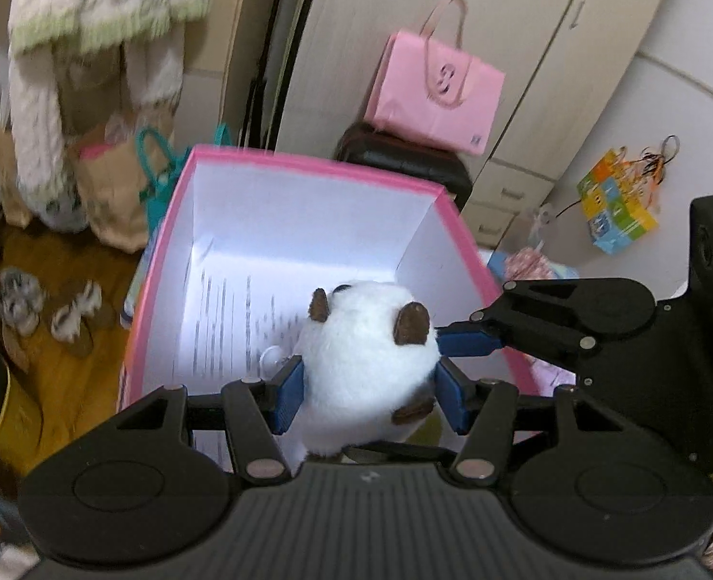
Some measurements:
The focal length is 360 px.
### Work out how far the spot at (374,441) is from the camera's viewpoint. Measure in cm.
Somewhere near 13.5 centimeters.

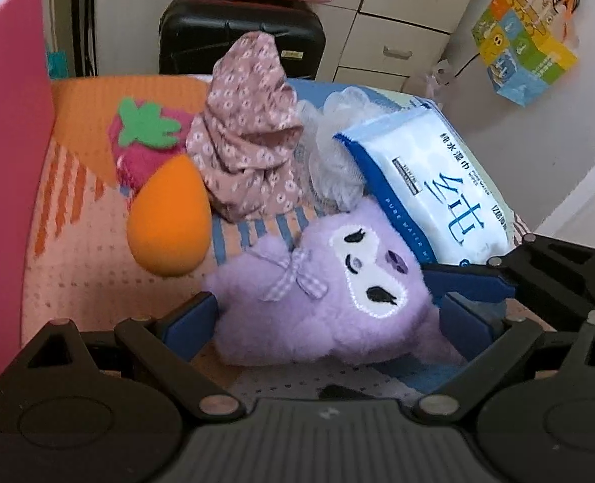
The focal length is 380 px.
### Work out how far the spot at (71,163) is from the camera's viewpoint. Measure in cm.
Somewhere near 19.6 centimeters.

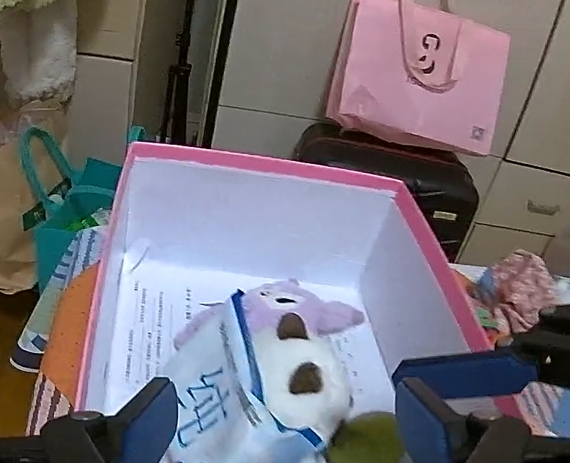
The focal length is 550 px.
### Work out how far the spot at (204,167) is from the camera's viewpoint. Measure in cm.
Somewhere near 38.8 centimeters.

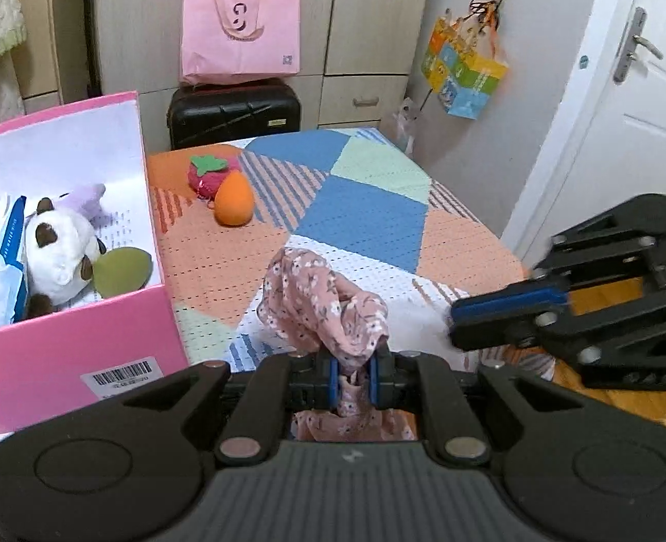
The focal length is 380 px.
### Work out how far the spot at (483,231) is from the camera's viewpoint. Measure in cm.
Somewhere near 42.2 centimeters.

